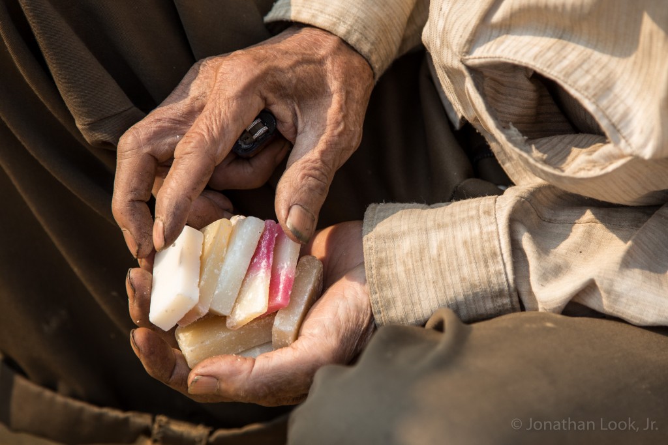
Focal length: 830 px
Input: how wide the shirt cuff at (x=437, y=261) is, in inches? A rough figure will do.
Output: About 3 inches.
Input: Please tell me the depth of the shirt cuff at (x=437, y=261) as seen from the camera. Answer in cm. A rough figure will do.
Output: About 41 centimetres.
